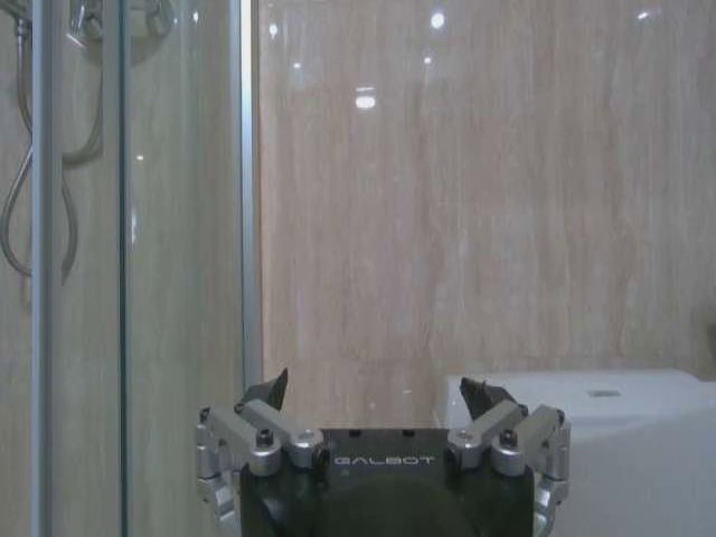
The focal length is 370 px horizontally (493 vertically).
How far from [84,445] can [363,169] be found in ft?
1.93

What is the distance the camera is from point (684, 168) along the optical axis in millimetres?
714

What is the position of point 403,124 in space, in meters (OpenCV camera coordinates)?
(0.093, -0.244, 0.780)

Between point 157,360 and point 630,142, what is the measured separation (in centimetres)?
90.1

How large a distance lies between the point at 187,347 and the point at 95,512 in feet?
0.72

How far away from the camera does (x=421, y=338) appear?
0.75 m

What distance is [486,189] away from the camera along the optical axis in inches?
29.79

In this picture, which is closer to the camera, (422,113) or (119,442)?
(119,442)

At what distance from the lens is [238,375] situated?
70.5cm

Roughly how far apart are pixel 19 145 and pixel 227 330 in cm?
54.8

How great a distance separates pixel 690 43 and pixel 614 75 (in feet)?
0.51

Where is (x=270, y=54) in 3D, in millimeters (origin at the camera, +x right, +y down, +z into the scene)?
(-201, -369, 800)

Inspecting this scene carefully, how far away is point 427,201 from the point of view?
2.518ft

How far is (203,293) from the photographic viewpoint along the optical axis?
0.62m

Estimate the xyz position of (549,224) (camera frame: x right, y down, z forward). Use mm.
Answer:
(388, -79, 735)

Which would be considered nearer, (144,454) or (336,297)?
(144,454)

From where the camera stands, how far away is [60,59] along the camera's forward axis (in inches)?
13.58

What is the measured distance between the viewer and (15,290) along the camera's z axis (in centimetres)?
75.6

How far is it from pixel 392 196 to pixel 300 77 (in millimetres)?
283

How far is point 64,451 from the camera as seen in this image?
32.5 cm
